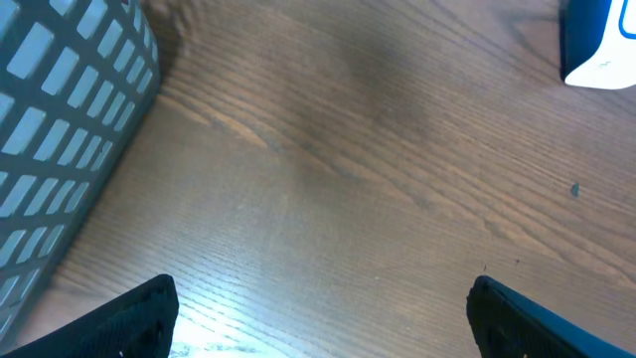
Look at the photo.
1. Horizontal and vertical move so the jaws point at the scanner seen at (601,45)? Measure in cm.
28.3 right and 5.2 up
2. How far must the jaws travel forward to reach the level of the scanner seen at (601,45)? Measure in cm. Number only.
27.9
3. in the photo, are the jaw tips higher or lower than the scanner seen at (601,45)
lower
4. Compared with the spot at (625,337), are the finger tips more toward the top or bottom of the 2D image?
top
